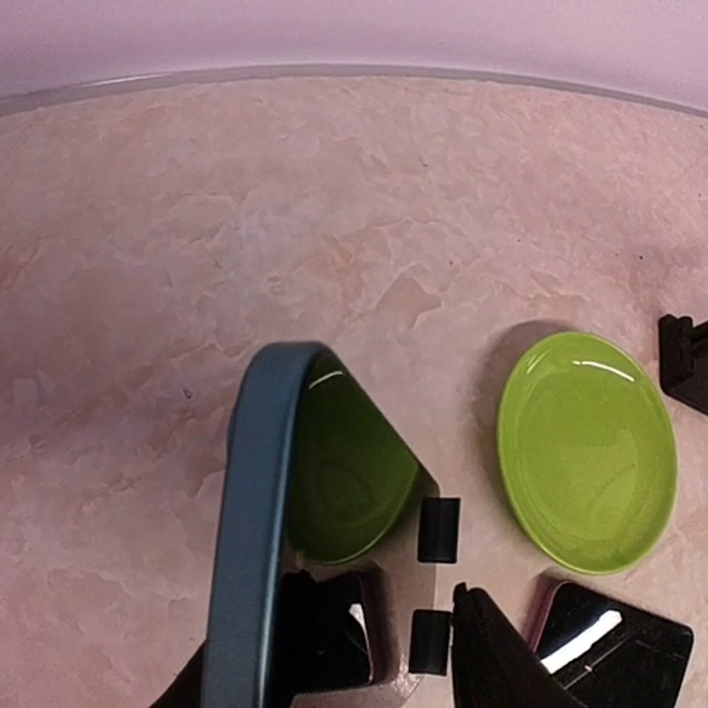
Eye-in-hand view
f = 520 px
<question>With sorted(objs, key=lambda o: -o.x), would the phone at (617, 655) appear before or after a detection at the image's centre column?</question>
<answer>before</answer>
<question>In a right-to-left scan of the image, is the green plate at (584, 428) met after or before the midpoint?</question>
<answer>before</answer>
